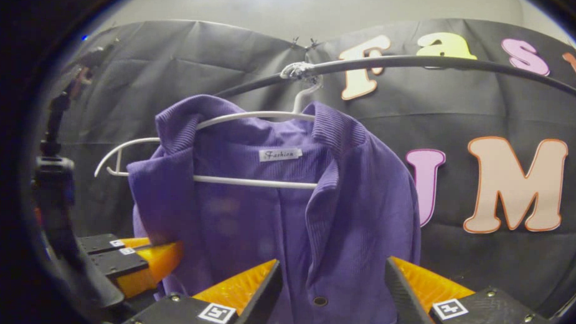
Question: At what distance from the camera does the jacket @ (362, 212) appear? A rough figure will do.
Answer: 25 centimetres

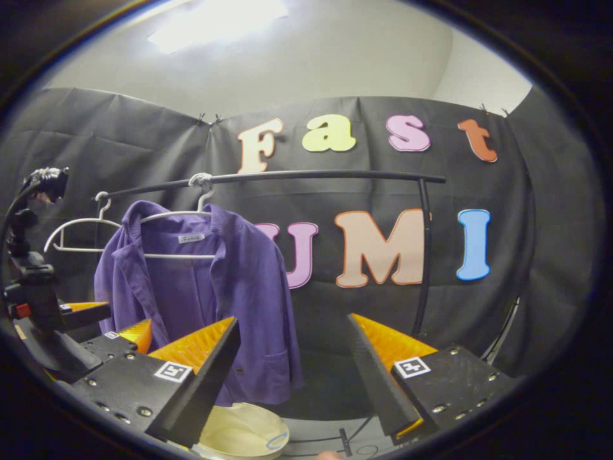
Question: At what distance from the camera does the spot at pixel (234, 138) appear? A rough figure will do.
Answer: 101 centimetres

